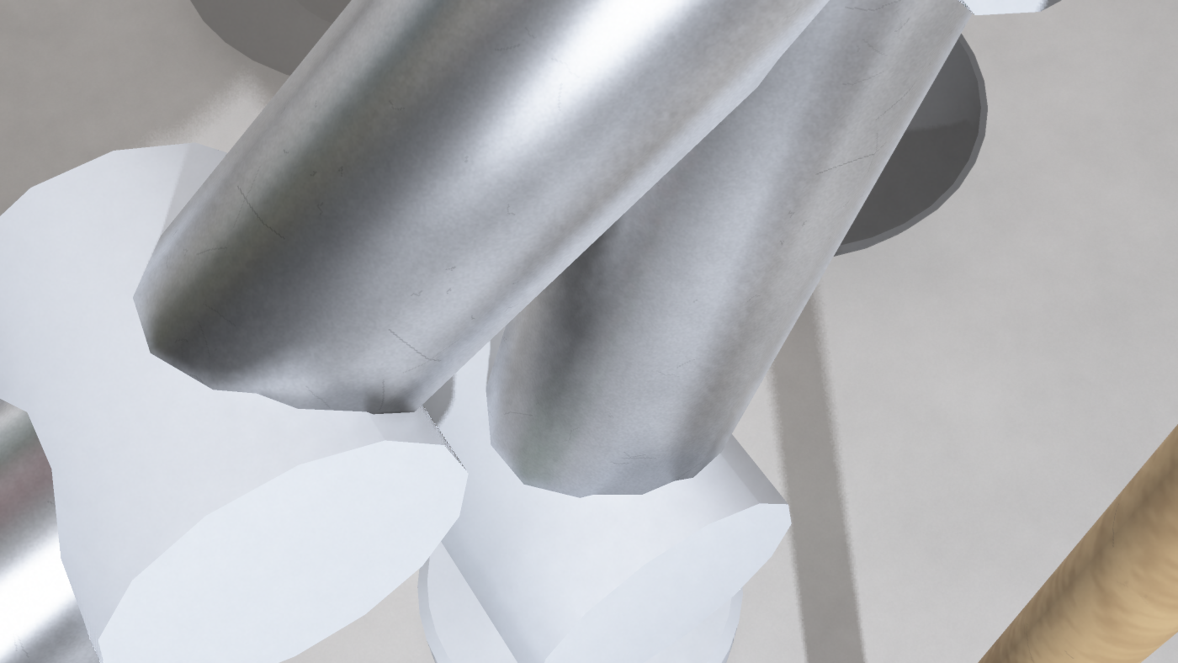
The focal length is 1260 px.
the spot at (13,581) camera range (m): 0.266
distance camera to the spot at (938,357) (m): 0.543
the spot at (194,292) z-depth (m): 0.259
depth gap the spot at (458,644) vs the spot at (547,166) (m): 0.214
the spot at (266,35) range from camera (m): 0.626
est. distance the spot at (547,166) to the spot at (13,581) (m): 0.146
